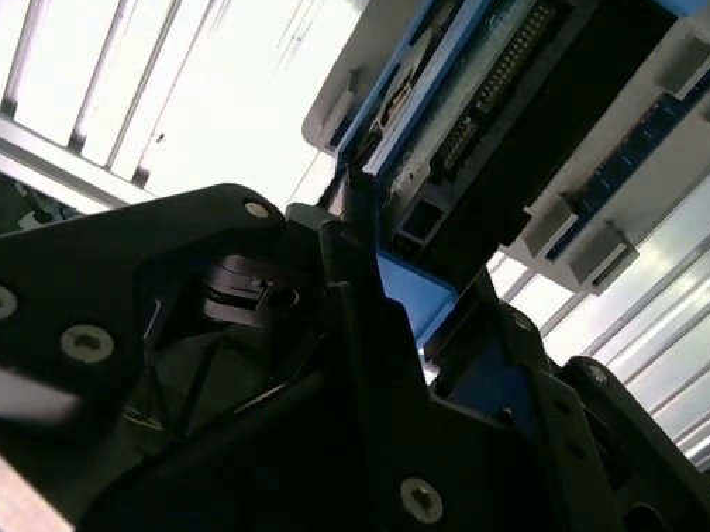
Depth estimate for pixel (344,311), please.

3.5 inches

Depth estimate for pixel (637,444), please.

4.1 inches

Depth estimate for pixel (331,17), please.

11.3 inches

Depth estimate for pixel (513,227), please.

4.8 inches

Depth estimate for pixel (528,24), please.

4.3 inches

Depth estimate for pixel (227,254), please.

3.9 inches

